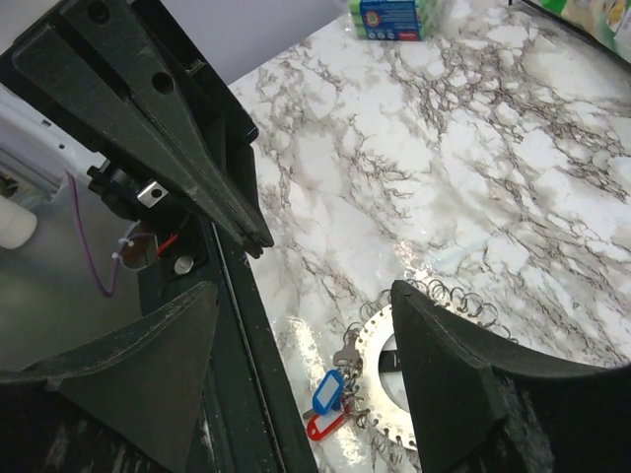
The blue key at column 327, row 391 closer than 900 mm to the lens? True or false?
true
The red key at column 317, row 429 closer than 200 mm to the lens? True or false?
false
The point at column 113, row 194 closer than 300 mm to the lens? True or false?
false
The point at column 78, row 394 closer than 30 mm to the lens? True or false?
false
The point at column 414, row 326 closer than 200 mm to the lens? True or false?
true
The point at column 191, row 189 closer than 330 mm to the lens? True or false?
true
